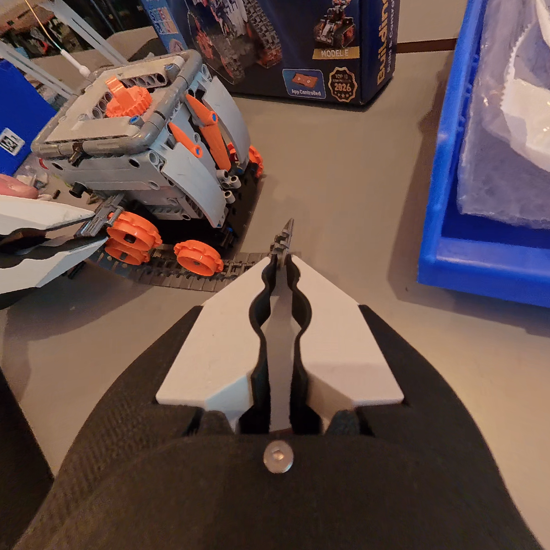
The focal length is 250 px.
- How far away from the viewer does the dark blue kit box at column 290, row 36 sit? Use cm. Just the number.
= 24.4
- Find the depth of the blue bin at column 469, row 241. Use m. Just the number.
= 0.114
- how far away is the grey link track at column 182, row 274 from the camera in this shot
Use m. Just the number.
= 0.230
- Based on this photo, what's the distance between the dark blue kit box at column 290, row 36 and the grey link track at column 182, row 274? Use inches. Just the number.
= 9.6
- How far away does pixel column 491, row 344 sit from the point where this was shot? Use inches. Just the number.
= 5.3
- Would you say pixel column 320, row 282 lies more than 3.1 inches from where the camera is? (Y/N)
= Y
